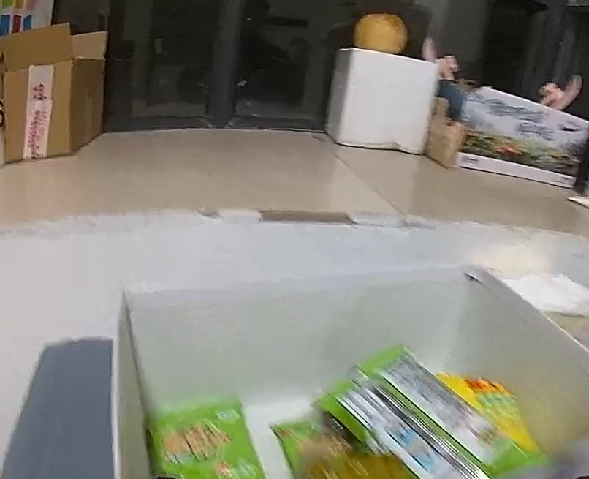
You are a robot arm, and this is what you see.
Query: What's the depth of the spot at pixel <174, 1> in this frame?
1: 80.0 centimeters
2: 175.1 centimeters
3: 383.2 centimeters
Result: 1
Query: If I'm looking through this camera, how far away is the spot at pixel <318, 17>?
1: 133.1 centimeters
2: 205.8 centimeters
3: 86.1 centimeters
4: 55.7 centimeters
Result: 3
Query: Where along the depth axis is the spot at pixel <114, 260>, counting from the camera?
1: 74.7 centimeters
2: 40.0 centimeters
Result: 2
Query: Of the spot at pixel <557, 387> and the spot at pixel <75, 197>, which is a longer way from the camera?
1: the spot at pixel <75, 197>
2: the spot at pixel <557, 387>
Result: 1
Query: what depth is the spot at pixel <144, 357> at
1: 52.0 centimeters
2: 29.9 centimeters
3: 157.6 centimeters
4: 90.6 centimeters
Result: 2
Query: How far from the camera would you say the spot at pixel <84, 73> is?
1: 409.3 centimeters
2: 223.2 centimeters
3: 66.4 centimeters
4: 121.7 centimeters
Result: 3
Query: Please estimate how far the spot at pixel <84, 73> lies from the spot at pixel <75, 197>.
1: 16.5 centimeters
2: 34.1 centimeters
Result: 2
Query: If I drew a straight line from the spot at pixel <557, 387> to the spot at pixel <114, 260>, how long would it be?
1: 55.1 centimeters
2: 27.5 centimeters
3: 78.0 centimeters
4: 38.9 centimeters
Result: 4
